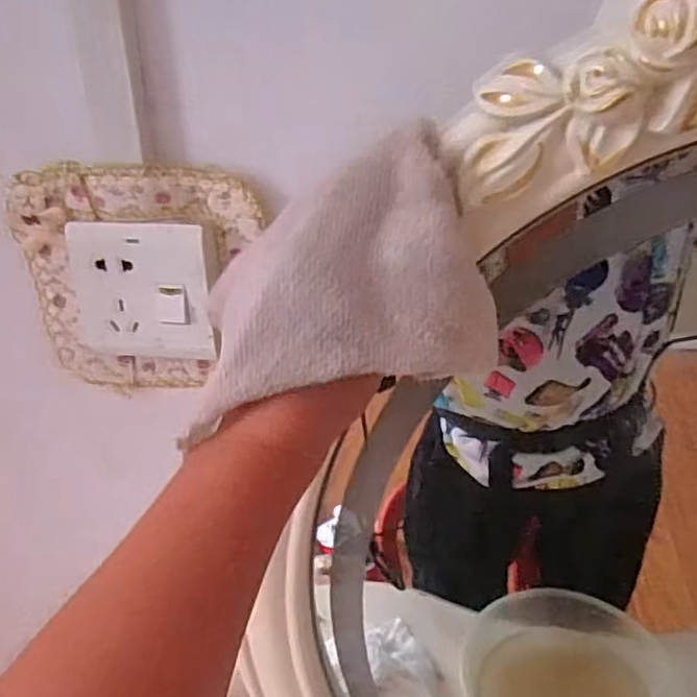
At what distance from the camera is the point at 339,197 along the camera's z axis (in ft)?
0.828

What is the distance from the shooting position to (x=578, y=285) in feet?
2.111

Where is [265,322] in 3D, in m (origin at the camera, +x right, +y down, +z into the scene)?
(-0.030, -0.009, 0.241)

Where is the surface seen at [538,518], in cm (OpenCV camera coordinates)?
(28.8, 25.6, 100.6)

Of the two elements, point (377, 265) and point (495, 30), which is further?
point (495, 30)

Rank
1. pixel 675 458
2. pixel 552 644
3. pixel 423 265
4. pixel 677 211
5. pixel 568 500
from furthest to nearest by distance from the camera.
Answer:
pixel 675 458, pixel 568 500, pixel 552 644, pixel 677 211, pixel 423 265

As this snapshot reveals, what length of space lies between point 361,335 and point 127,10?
0.771 ft

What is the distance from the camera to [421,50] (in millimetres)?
399

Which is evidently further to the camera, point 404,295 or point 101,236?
point 101,236

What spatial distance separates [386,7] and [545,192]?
0.196m

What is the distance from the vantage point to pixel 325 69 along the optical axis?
15.53 inches

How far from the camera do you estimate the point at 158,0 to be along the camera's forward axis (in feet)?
1.150

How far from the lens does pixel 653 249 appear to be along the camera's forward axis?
62.5cm

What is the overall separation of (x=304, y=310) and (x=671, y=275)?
1.693ft

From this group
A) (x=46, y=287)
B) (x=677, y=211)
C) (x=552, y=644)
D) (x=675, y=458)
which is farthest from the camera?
(x=675, y=458)

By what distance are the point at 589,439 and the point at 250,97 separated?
2.052 ft

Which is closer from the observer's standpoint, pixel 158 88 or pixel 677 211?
pixel 158 88

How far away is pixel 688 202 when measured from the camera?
59.9 cm

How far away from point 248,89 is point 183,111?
4.0 cm

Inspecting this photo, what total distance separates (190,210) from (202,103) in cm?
6.0

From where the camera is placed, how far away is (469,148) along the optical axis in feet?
0.835

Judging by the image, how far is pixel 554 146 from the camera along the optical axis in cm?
24.7

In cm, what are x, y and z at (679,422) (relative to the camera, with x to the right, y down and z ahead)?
(100.7, 22.4, 202.3)
